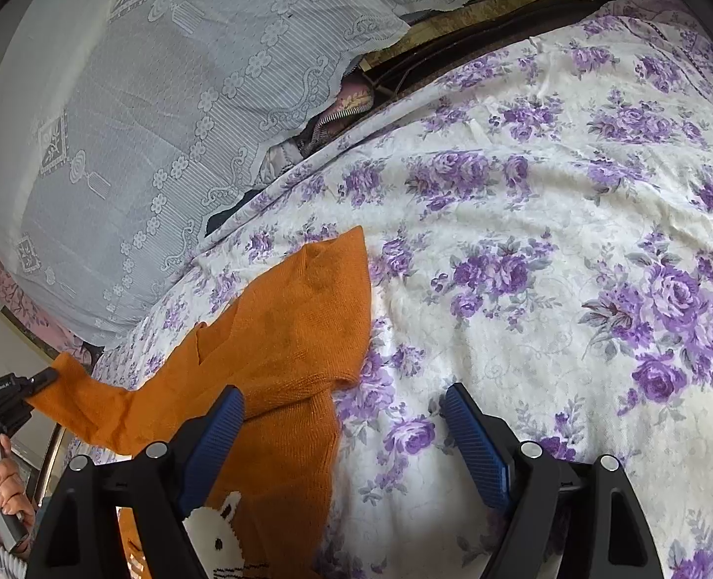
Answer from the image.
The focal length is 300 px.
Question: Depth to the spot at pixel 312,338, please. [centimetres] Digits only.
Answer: 16.3

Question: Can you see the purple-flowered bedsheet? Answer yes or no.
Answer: Yes.

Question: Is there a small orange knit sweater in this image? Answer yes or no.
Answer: Yes.

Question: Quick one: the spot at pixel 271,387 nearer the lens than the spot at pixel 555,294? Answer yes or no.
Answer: No.

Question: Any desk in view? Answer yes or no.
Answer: No.

